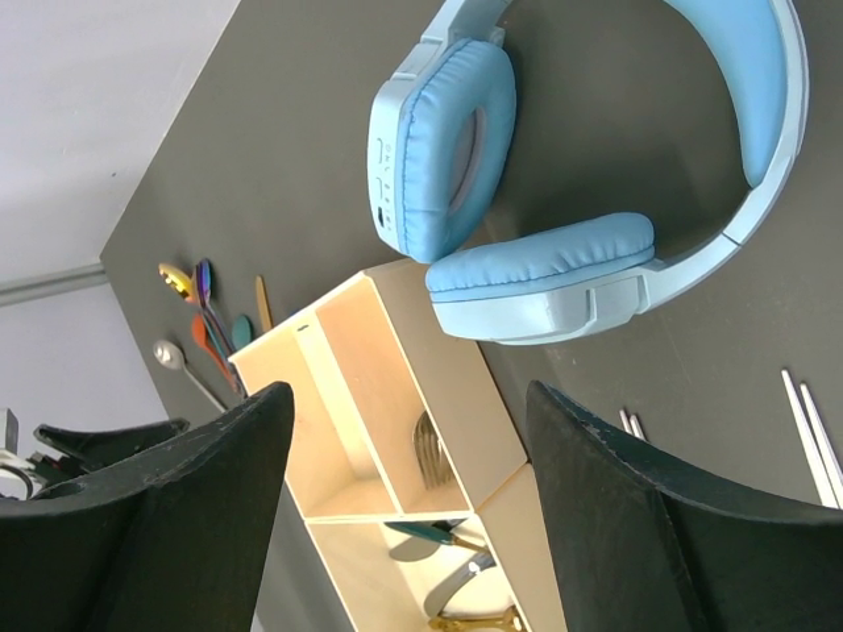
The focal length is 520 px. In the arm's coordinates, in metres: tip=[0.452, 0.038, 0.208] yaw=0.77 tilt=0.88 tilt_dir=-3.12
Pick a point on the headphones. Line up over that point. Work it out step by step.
Headphones: pixel (569, 282)
Where the gripper would land: (569, 312)
Gap right in the picture ≈ -0.002 m
Gap up in the picture ≈ 0.013 m
Picture right, in the arm's axes = (cos(yaw), sin(yaw)) = (cos(0.77), sin(0.77)) = (0.718, 0.696)
Picture up, in the arm's axes = (-sin(yaw), cos(yaw)) = (-0.696, 0.718)
Move = gap right * picture right + gap up * picture up = -0.002 * (0.718, 0.696) + 0.013 * (-0.696, 0.718) = (-0.010, 0.008) m
Goal = tip + move = (0.452, 0.038) + (-0.010, 0.008) = (0.442, 0.046) m
Length of the move = sqrt((-0.010)^2 + 0.008^2) = 0.013 m
Lined up already (within 0.02 m)? 0.013 < 0.02, so yes
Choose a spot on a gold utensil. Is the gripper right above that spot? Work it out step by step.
Gold utensil: pixel (435, 466)
Where the gripper would land: (569, 312)
Gap right in the picture ≈ -0.121 m
Gap up in the picture ≈ -0.162 m
Picture right, in the arm's axes = (cos(yaw), sin(yaw)) = (cos(0.77), sin(0.77)) = (0.718, 0.696)
Picture up, in the arm's axes = (-sin(yaw), cos(yaw)) = (-0.696, 0.718)
Move = gap right * picture right + gap up * picture up = -0.121 * (0.718, 0.696) + (-0.162) * (-0.696, 0.718) = (0.026, -0.201) m
Goal = tip + move = (0.452, 0.038) + (0.026, -0.201) = (0.478, -0.163) m
Length of the move = sqrt(0.026^2 + (-0.201)^2) = 0.203 m
Lined up (within 0.02 m)? 0.203 >= 0.02, so no
